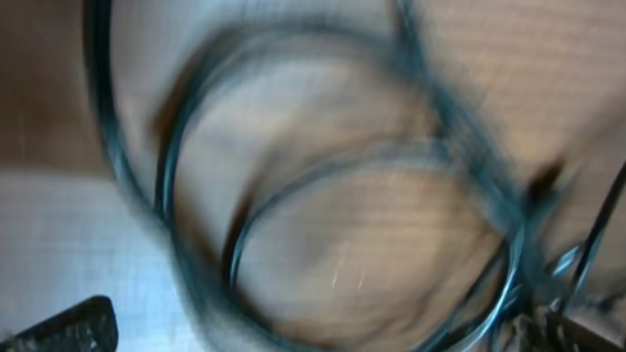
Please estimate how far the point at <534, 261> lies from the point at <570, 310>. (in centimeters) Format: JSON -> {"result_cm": 6.4}
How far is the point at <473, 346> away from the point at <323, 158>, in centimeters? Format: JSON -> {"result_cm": 14.9}
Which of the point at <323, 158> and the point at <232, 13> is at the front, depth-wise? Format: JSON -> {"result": "point at <232, 13>"}
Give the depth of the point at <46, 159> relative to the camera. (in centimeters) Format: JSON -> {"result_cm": 11.2}
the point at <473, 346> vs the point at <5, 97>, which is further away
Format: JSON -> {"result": "point at <473, 346>"}
